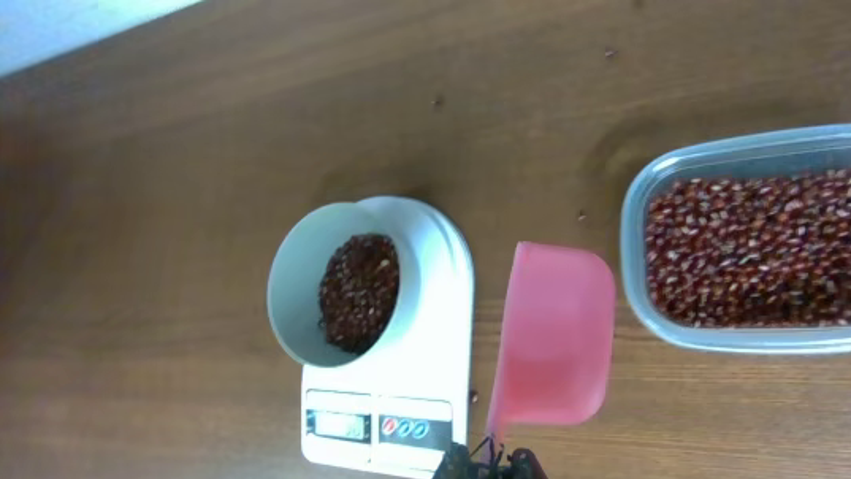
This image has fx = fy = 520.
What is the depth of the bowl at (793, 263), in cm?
28.2
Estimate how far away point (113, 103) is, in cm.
66.0
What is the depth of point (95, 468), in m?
0.562
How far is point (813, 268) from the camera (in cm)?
29.8
